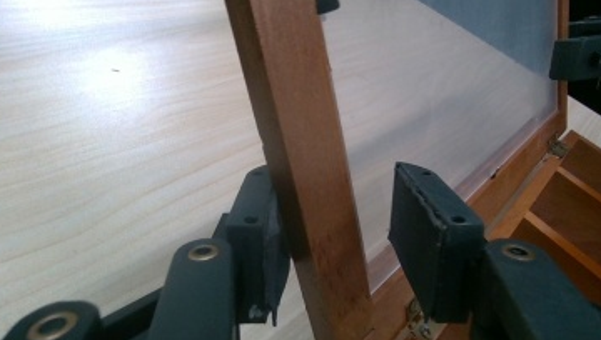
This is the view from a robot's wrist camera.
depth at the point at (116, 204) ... 176mm
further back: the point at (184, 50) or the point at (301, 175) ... The point at (184, 50)
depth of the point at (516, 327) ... 54mm
